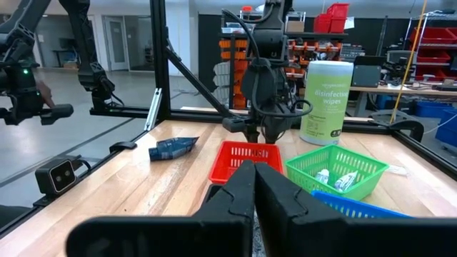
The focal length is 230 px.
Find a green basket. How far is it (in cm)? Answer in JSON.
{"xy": [332, 157], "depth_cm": 48.8}
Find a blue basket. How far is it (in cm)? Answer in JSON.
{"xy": [353, 208], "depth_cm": 29.7}
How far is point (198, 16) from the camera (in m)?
4.469
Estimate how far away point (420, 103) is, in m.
3.473
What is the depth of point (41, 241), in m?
0.299
